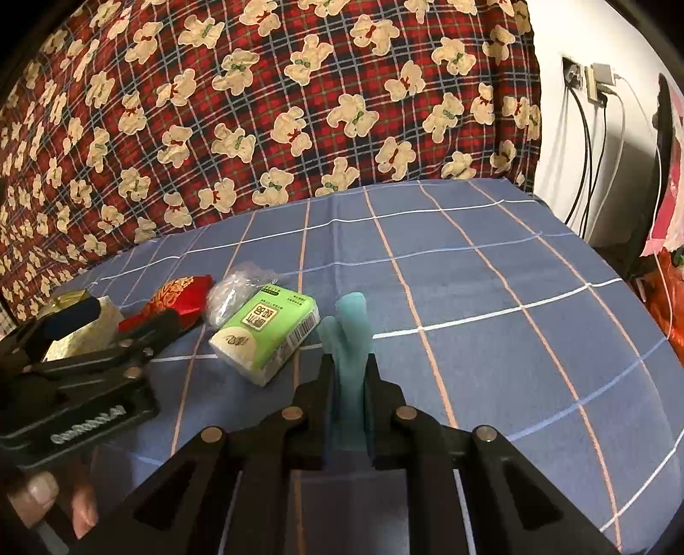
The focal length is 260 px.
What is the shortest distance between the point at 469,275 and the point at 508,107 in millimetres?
336

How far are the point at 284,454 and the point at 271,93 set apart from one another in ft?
1.356

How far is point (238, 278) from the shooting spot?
22.0cm

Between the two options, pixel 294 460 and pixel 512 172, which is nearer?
pixel 294 460

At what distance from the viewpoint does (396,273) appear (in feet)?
0.754

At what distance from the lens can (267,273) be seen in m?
0.254

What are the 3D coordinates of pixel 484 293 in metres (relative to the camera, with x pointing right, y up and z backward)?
(0.115, 0.000, -0.195)

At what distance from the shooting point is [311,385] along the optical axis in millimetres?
95

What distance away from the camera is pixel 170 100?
24.6 centimetres

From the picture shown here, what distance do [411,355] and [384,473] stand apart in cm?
7.9

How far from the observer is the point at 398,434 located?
7.2cm

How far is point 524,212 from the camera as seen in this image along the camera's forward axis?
28.5 cm

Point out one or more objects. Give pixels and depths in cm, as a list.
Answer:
- green tissue pack (267, 337): 16.0 cm
- folded teal cloth (351, 342): 11.5 cm

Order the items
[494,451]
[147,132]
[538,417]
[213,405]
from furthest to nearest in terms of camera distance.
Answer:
[147,132], [213,405], [538,417], [494,451]

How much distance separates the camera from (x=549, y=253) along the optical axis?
215 mm

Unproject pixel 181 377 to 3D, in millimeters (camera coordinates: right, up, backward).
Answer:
(-129, -66, -171)

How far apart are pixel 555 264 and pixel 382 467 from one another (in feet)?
0.845

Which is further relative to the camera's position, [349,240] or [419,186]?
[419,186]
